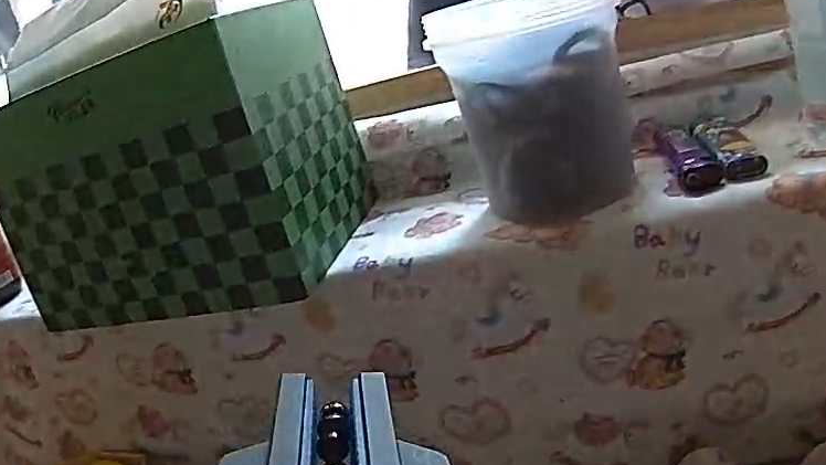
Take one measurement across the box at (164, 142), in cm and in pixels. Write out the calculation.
Real size ≈ 13.0 cm
Opposite edges: (133, 49), (221, 310)
Apparent size = √((221 − 133)² + (310 − 49)²) = 275 px
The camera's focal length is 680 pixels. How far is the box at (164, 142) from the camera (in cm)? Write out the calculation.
Distance = focal length × real size ÷ apparent size = 680 × 13.0 ÷ 275 = 32.1 cm
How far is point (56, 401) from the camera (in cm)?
43.2
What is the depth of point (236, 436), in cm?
38.7
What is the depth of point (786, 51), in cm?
32.2
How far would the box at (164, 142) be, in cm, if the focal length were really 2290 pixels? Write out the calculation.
Distance = focal length × real size ÷ apparent size = 2290 × 13.0 ÷ 275 = 108.3 cm
